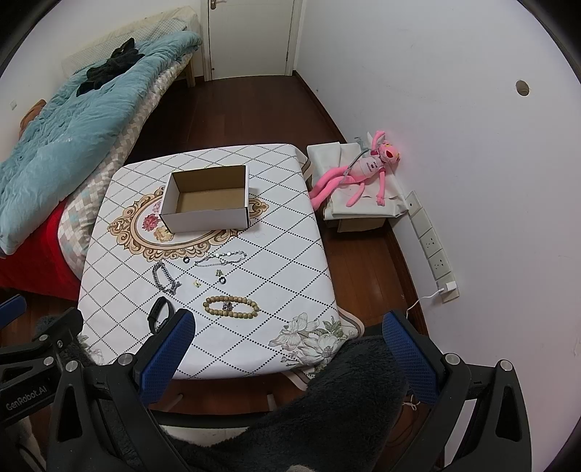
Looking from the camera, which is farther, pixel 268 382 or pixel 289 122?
pixel 289 122

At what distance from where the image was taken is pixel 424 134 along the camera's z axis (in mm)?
618

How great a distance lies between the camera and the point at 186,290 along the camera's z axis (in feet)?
1.263

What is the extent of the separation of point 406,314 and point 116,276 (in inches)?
39.81

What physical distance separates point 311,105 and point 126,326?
1.877 meters

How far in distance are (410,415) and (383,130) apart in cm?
128.6

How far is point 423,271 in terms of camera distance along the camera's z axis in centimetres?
76.0

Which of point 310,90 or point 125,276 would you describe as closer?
point 125,276

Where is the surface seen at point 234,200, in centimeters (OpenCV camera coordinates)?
(-12.1, -10.5, 48.7)

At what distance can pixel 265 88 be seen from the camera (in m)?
1.679

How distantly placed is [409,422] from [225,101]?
239.7 centimetres

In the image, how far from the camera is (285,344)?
360mm

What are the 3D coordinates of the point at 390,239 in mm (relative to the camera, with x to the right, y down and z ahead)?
(465, -33, 947)

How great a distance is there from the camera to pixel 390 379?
245 mm

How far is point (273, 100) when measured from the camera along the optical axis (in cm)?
156.6

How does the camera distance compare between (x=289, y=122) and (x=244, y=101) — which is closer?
(x=289, y=122)

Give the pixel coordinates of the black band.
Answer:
[160, 313]

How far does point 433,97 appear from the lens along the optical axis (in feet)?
1.680

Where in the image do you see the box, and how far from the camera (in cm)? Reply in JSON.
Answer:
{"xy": [207, 218], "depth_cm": 41.1}
